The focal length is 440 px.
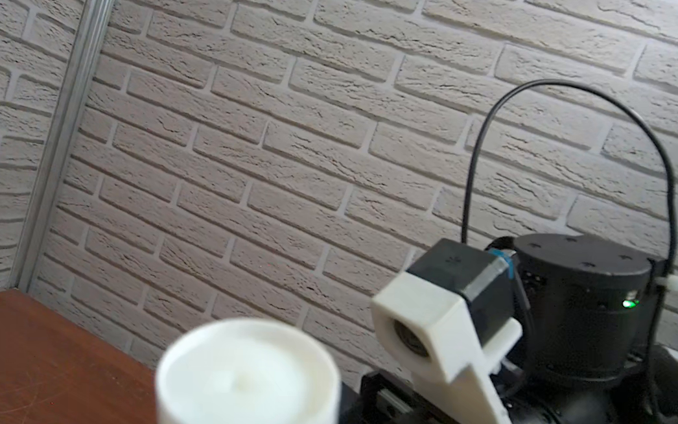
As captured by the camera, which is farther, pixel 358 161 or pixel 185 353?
pixel 358 161

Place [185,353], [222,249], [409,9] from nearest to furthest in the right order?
[185,353] < [409,9] < [222,249]

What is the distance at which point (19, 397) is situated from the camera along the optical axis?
46.8cm

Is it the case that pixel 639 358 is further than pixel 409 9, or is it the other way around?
pixel 409 9

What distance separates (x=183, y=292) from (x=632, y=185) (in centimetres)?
64.5

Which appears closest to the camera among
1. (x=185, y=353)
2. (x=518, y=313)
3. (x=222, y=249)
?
(x=185, y=353)

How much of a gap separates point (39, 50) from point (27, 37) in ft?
0.102

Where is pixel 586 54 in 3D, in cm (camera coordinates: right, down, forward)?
(30.0, -18.5, 63.8)

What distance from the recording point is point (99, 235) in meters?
0.715

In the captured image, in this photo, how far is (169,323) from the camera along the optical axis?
2.324ft

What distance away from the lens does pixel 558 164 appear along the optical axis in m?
0.649

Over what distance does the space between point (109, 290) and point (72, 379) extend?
0.198 meters

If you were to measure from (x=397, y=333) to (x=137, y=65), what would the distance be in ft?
2.256

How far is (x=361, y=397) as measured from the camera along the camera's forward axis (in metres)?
0.231

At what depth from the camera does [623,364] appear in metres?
0.262

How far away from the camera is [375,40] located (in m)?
0.655

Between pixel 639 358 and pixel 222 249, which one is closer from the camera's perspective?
pixel 639 358

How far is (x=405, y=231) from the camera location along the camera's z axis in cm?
67.0

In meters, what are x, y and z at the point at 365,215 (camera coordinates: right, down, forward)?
(0.032, 0.006, 0.672)

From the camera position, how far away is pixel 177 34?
27.02 inches

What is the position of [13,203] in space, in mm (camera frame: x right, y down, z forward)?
(-564, -14, 660)

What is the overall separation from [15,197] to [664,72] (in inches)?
37.50

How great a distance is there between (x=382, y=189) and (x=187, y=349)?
613 mm
